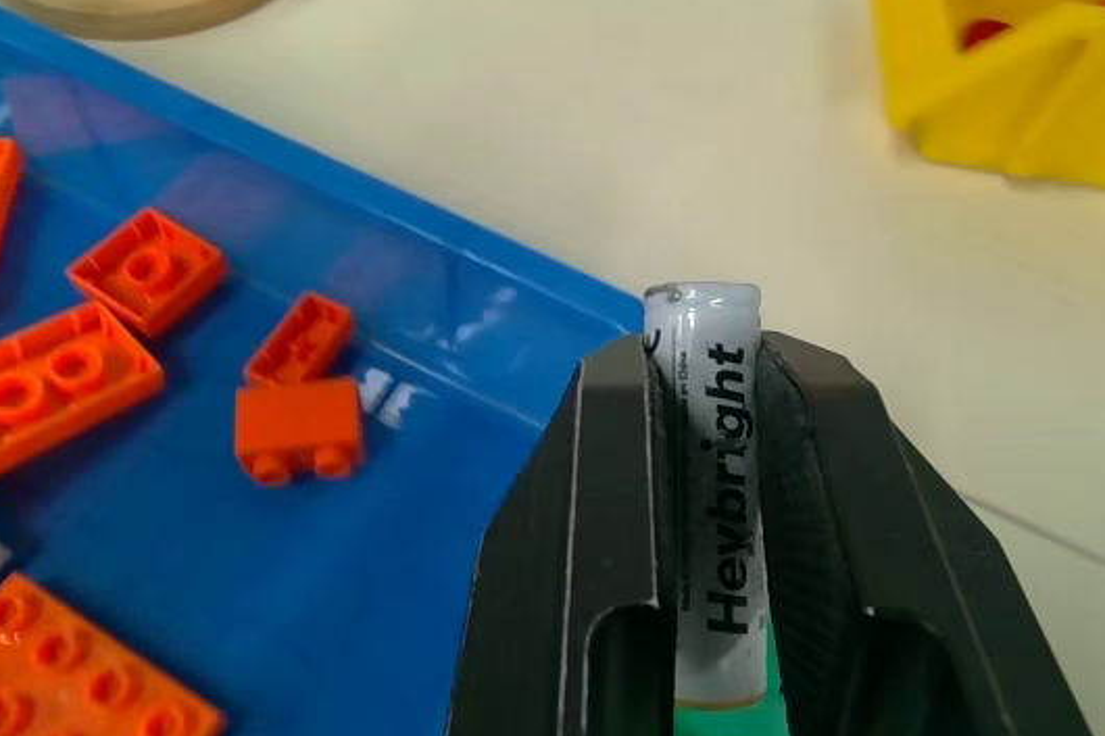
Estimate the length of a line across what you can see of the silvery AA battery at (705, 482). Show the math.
Physical size ≈ 4.6 cm
Endpoints: (701, 283), (711, 707)
Size in pixels = √((711 - 701)² + (707 - 283)²) = 424 px
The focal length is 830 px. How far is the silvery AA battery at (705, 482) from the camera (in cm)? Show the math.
Distance from the camera = focal length · physical size / size in pixels = 830 · 4.6 / 424 = 9.0 cm
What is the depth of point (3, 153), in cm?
25.5
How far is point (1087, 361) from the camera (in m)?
0.273
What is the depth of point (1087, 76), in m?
0.286
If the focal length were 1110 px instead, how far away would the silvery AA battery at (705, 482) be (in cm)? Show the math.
Distance from the camera = focal length · physical size / size in pixels = 1110 · 4.6 / 424 = 12.0 cm
